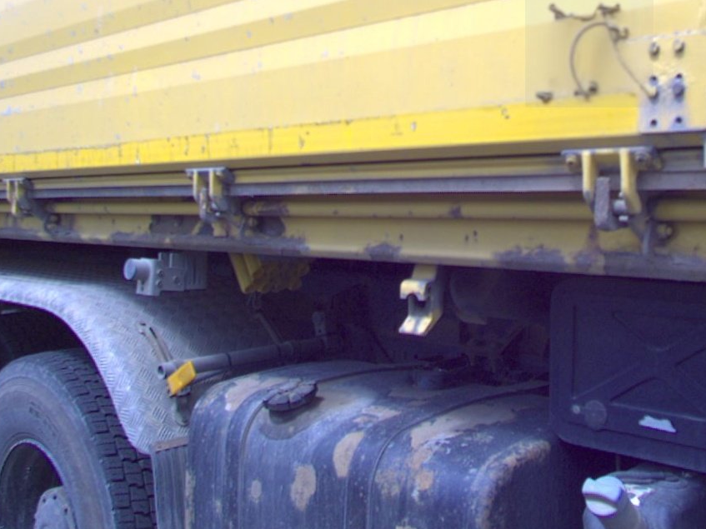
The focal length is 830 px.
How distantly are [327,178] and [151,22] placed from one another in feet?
1.56

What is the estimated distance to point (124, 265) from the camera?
297 cm

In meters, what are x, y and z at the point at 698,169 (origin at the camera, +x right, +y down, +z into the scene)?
(0.47, -0.13, 1.09)

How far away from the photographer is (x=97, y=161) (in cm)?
249

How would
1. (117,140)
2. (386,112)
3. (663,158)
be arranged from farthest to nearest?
(117,140) > (386,112) > (663,158)

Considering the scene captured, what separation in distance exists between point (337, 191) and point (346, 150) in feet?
0.27

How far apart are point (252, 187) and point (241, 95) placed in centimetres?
39

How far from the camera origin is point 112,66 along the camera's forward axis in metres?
1.78

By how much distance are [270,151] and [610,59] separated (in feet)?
3.21

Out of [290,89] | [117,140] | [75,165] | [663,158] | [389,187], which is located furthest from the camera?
[75,165]

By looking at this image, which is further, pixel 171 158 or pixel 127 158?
pixel 127 158

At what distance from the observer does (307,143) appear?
5.07ft

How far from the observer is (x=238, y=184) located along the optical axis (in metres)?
1.65

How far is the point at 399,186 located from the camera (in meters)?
1.48

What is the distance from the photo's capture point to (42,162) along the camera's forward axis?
2480 millimetres

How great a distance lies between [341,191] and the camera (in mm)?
1593

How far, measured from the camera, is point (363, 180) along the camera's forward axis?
149cm

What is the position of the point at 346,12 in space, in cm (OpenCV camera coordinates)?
(-2, -55, 186)

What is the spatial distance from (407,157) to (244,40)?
63 cm

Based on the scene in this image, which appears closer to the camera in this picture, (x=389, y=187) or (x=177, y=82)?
(x=389, y=187)

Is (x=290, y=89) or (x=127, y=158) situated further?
(x=127, y=158)

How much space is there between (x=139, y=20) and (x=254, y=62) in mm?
328

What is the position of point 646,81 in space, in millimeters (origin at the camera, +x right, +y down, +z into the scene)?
(529, -321, 1444)
